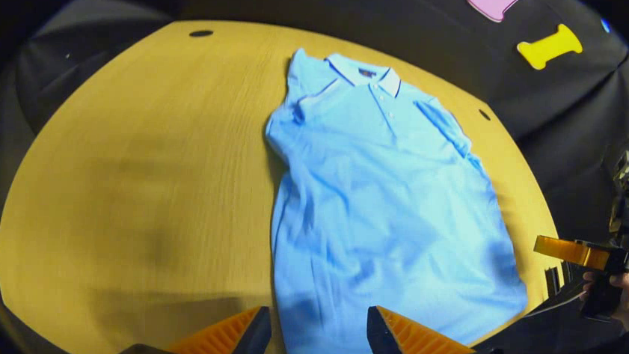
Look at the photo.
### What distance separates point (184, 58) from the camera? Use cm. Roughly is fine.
Approximately 32 centimetres.

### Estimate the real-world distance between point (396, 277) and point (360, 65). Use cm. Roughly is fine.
Approximately 46 centimetres.

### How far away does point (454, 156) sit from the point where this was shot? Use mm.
Approximately 374 millimetres.

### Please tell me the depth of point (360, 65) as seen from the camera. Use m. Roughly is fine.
Approximately 0.46 metres.

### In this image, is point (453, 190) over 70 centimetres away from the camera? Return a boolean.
False

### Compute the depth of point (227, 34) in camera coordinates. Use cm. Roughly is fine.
Approximately 42 centimetres.

